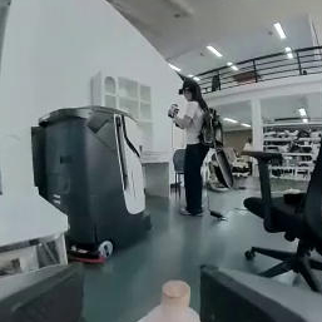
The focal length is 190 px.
The Euclidean distance from the surface at (x=109, y=119) to the surface at (x=19, y=24) measures 1.15 m.
The image puts the surface at (x=199, y=50) at a depth of 6.99 m.
Along the camera's viewing axis, the surface at (x=19, y=24) is 1.10 m out.
